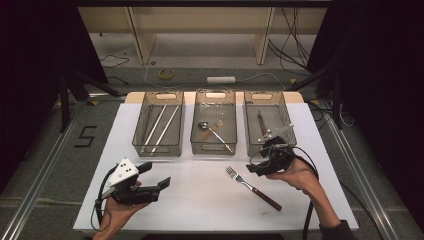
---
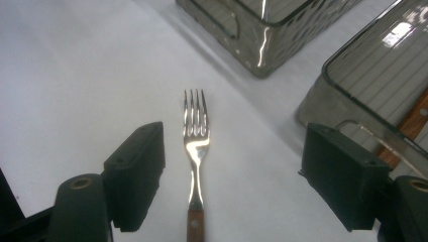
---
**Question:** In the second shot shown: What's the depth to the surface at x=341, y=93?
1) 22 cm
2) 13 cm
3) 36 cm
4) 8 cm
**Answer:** 2

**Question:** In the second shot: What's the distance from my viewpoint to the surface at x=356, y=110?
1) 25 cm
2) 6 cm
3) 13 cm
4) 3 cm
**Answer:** 3

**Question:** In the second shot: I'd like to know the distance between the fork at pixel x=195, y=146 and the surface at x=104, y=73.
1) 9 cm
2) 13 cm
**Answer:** 2

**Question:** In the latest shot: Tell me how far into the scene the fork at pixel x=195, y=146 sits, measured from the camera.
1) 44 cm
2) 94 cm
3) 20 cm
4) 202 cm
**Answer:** 3

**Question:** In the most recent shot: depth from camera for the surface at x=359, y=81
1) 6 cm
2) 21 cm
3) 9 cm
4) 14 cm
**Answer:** 2

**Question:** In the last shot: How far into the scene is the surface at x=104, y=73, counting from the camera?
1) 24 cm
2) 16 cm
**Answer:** 1

